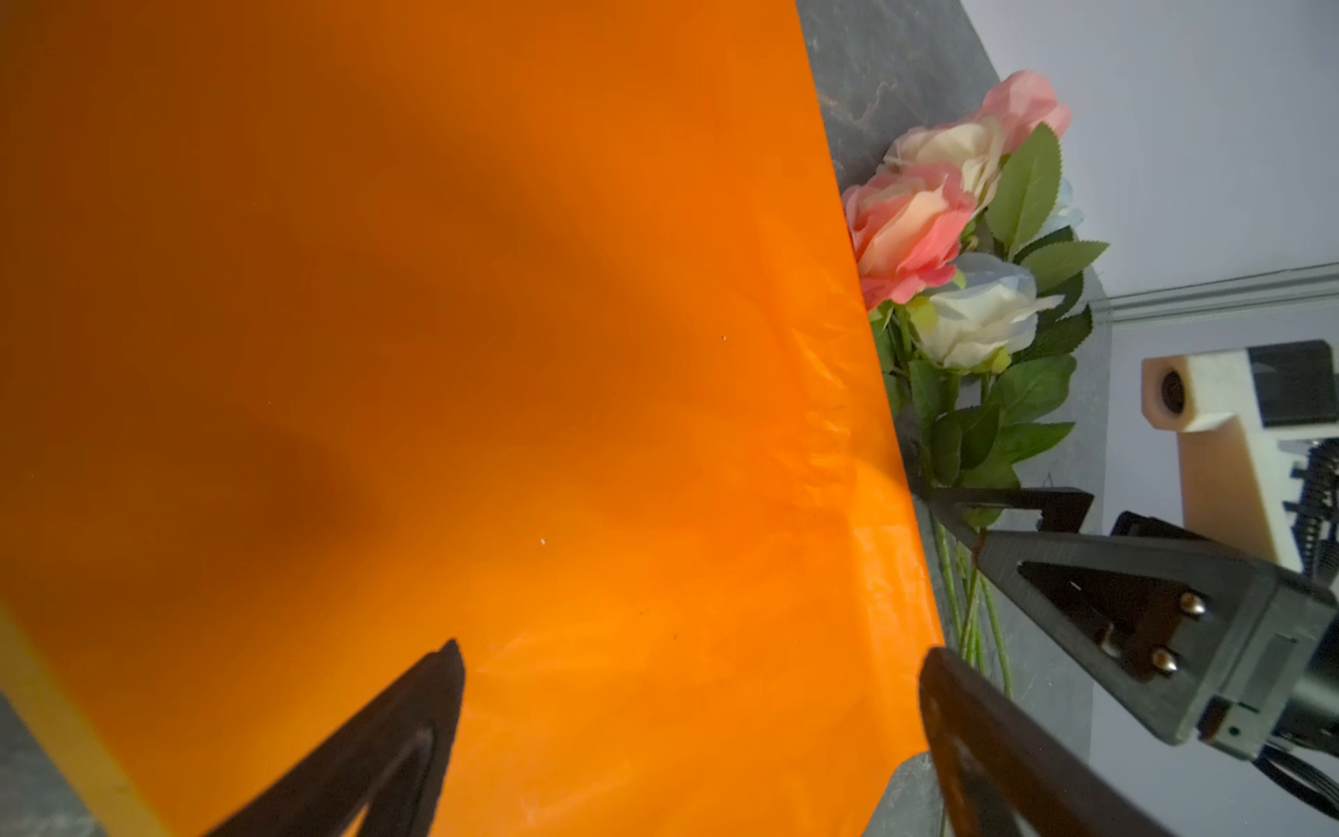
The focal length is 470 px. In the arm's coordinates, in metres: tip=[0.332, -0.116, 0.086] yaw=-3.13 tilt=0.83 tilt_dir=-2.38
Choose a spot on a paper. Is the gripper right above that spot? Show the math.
Paper: at (434, 326)
Going straight down, the gripper lands at: (530, 595)
Error right in the picture ≈ -0.030 m
Error up in the picture ≈ 0.075 m
Picture right, in the arm's axes = (cos(yaw), sin(yaw)) = (cos(-3.13), sin(-3.13)) = (-1.000, -0.012)
Picture up, in the arm's axes = (-sin(yaw), cos(yaw)) = (0.012, -1.000)
Move = error right * picture right + error up * picture up = -0.030 * (-1.000, -0.012) + 0.075 * (0.012, -1.000) = (0.031, -0.075) m
New position = tip + move = (0.332, -0.116) + (0.031, -0.075) = (0.363, -0.191) m
Length of the move = sqrt(0.031^2 + (-0.075)^2) = 0.081 m
Lined up (within 0.02 m)? 0.081 >= 0.02, so no
